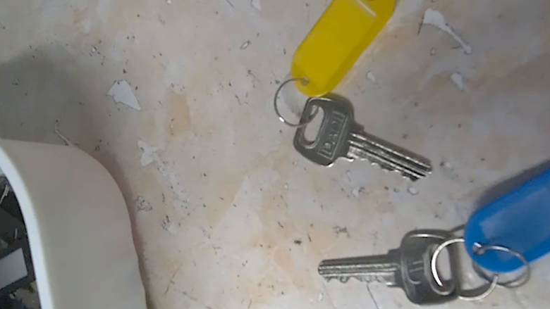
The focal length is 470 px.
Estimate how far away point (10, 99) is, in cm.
26.1
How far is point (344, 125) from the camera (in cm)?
18.0
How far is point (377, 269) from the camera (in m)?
0.179
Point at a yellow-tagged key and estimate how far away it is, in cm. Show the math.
Location: (358, 13)
Edge pixels: (320, 16), (364, 49)
Apparent size = √((364 - 320)² + (49 - 16)²) = 55 px
True size ≈ 2.1 cm
Distance = focal length · true size / apparent size = 470 · 2.1 / 55 = 17.9 cm
